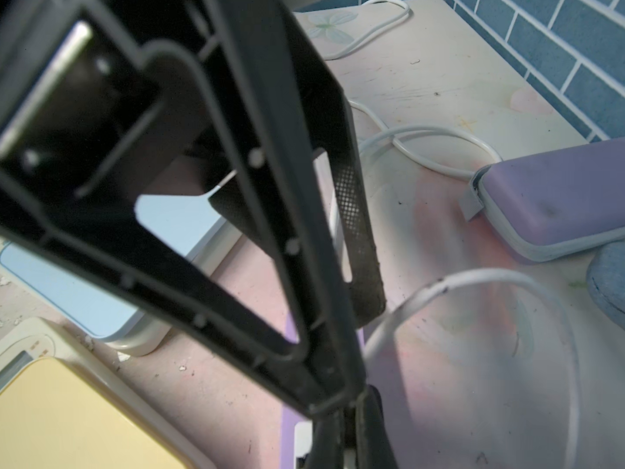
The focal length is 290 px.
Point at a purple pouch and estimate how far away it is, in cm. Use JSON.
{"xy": [565, 200], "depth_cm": 21.9}
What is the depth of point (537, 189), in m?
0.223
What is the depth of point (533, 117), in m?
0.343
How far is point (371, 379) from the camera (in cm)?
19.5
